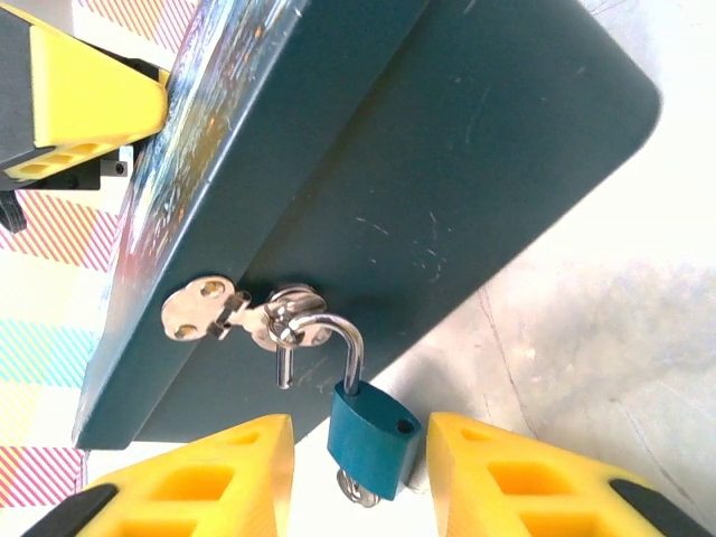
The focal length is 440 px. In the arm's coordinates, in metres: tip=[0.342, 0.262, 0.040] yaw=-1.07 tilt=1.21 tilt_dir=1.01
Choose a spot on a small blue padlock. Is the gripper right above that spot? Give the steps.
Small blue padlock: pixel (374, 433)
Spot straight below the gripper: (396, 439)
Gap right in the image ≈ -0.004 m
Gap up in the image ≈ 0.001 m
Image right, in the arm's axes = (cos(yaw), sin(yaw)) = (cos(-1.07), sin(-1.07)) = (0.480, -0.877)
Image up, in the arm's axes = (-sin(yaw), cos(yaw)) = (0.877, 0.480)
Move = gap right · image right + gap up · image up = -0.004 · (0.480, -0.877) + 0.001 · (0.877, 0.480) = (-0.001, 0.004) m
New position = tip + move = (0.342, 0.262) + (-0.001, 0.004) = (0.341, 0.266) m
Length of the move = √((-0.001)² + 0.004²) = 0.004 m
Lined up (within 0.02 m)? 0.004 < 0.02, so yes
